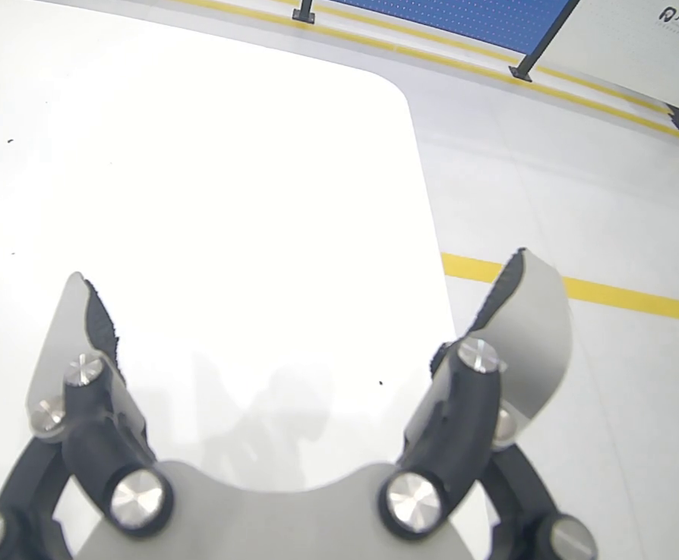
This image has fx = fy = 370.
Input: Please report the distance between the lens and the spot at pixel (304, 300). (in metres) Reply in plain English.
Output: The range from the camera to the spot at pixel (304, 300) is 0.242 metres.
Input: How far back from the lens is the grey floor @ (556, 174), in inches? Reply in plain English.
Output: Seen from the camera, the grey floor @ (556, 174) lies at a depth of 70.9 inches.
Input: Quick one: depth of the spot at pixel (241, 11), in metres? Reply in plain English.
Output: The spot at pixel (241, 11) lies at roughly 1.893 metres from the camera.
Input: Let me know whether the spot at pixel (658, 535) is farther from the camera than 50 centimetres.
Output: yep
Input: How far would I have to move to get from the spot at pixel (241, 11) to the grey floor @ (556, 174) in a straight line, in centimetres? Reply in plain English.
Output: The segment joining the spot at pixel (241, 11) and the grey floor @ (556, 174) has a length of 186.4 centimetres.
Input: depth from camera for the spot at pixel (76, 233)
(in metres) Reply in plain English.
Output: Along the camera's viewing axis, the spot at pixel (76, 233) is 0.214 metres out.
